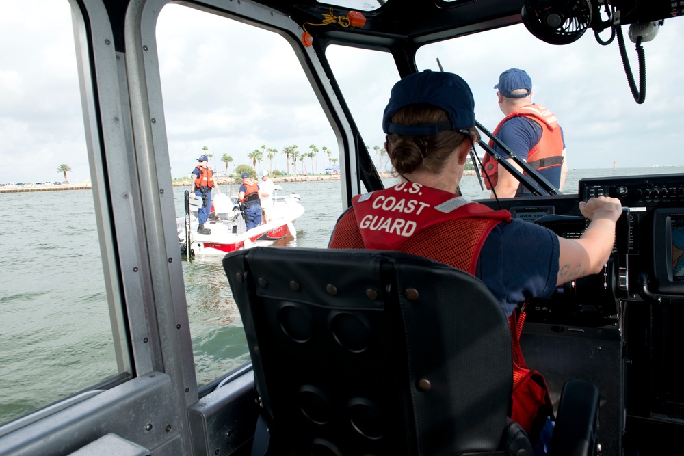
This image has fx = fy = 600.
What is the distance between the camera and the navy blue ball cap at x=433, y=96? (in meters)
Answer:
1.432 meters
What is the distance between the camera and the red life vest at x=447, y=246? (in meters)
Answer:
1.283 meters
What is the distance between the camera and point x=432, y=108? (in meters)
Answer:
1.442 meters
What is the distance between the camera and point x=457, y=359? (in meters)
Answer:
1.172 meters
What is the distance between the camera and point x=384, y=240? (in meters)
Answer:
1.342 meters
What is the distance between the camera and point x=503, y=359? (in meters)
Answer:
1.187 meters
